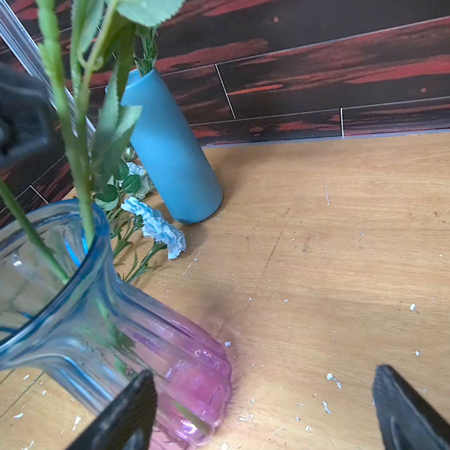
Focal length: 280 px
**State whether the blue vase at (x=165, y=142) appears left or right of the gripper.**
left

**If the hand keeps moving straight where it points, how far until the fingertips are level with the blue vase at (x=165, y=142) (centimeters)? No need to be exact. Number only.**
34

